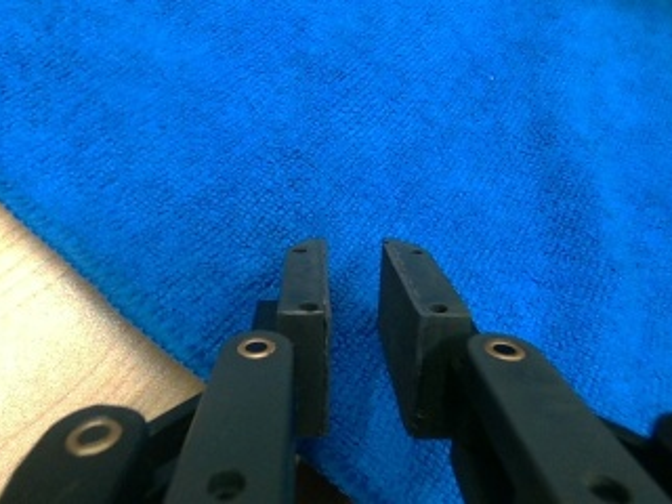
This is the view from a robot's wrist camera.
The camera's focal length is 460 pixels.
So is the cloth at pixel (389, 127) further from the camera than 20 centimeters, would you say? Answer yes or no.
No

Estimate the camera's range to the spot at pixel (227, 97).
12.5 centimeters

For this image, determine the depth of the spot at pixel (166, 406).
9.8 centimeters

Where along the depth axis is the spot at pixel (439, 328), counting from the camera?
7.3 centimeters

Checking: how far is the spot at pixel (393, 263) from my camera right now?
8.8 centimeters

